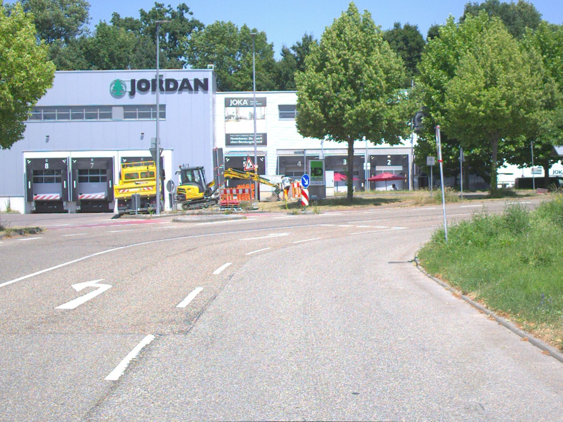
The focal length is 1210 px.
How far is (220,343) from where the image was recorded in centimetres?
1181

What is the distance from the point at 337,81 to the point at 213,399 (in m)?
53.5

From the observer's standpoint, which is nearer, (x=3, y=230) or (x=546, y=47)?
(x=3, y=230)

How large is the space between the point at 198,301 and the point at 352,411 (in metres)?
7.97

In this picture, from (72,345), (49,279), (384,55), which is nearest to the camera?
(72,345)

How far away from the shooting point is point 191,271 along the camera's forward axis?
21.7 metres

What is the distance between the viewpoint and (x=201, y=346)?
11503mm

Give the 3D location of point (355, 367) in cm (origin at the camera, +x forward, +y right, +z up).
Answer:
(1026, 63, -132)

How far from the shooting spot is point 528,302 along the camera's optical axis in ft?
47.6

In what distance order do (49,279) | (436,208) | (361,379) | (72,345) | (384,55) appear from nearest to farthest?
1. (361,379)
2. (72,345)
3. (49,279)
4. (436,208)
5. (384,55)

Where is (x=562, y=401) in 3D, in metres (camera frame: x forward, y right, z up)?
(8.70, 2.03, -1.37)

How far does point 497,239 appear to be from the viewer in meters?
22.8

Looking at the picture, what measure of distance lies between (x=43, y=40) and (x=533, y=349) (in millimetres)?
25944

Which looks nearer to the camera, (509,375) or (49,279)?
(509,375)

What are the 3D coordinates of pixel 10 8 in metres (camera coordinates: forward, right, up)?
(35.91, -8.04, 5.99)

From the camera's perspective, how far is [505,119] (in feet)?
204

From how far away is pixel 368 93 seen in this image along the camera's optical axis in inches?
2474

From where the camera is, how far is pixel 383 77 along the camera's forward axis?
61355mm

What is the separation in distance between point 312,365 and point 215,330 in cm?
266

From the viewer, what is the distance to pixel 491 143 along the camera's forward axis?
237 feet

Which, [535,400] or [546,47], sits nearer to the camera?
[535,400]

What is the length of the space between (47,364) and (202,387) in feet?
5.95

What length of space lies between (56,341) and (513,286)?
22.2ft
